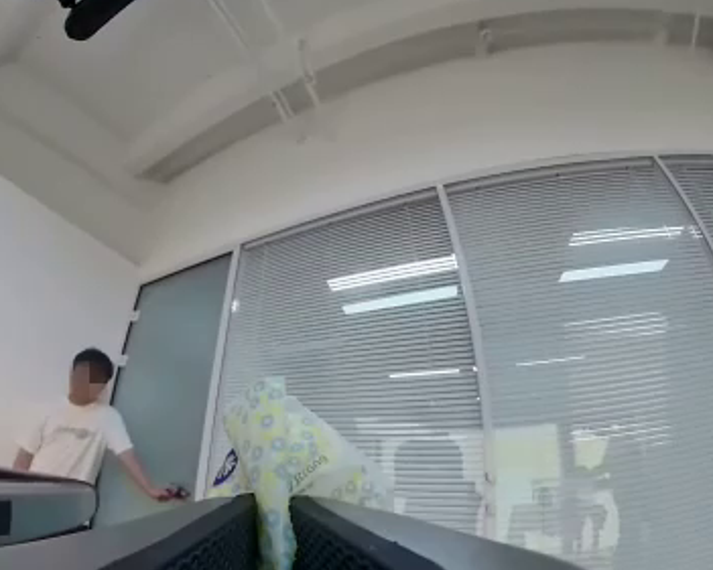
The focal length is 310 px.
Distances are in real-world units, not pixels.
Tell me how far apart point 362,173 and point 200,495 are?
5.700 ft

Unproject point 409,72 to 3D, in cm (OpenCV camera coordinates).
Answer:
(42.4, -148.6, 204.6)

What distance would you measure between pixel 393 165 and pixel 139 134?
201.6 cm

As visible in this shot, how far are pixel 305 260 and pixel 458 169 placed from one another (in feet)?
2.740

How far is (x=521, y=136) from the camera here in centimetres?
144.9

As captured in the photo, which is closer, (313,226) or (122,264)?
(313,226)

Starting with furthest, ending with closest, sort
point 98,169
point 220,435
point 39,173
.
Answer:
point 98,169 → point 39,173 → point 220,435

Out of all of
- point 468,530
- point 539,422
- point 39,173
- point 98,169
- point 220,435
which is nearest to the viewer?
point 468,530

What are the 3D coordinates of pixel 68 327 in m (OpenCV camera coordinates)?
(-1.672, 0.189, 1.283)

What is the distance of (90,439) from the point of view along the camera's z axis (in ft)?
3.156

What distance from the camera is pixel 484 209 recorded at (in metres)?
1.304

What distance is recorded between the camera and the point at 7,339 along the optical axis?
3.027 ft

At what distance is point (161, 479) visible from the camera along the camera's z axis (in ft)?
3.480

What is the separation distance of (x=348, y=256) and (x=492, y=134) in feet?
3.165

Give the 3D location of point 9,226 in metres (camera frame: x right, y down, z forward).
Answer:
(-1.918, -0.458, 1.067)

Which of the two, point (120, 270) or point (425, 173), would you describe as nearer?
point (425, 173)

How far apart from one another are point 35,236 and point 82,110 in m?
1.185

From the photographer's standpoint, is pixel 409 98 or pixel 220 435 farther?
pixel 409 98

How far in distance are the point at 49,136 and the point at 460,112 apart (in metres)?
2.641

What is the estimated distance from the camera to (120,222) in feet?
6.260

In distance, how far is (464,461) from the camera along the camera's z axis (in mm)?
852

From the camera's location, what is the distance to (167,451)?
1.132m

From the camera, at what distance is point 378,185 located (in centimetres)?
155.3
